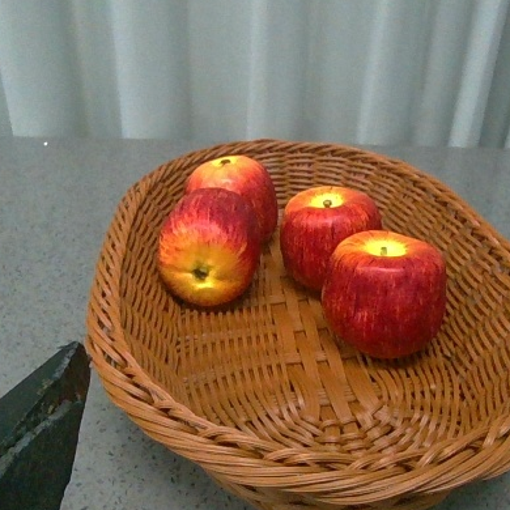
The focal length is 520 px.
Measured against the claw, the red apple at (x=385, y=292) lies right.
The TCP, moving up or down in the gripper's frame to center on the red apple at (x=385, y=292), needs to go 4 inches down.
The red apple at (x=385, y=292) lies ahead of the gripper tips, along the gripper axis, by 6 inches.
